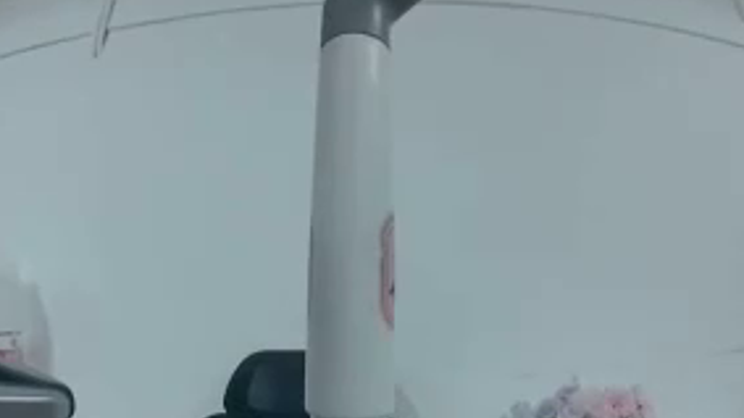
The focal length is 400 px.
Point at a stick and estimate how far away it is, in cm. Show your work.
Location: (345, 322)
Edges: (305, 396), (394, 402)
Apparent size = sqrt((394 - 305)^2 + (402 - 396)^2) = 89 px
Actual size ≈ 2.3 cm
Depth = focal length * actual size / apparent size = 400 * 2.3 / 89 = 10.3 cm
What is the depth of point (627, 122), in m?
0.996
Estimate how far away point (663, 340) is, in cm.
89.7
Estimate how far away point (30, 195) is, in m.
1.009
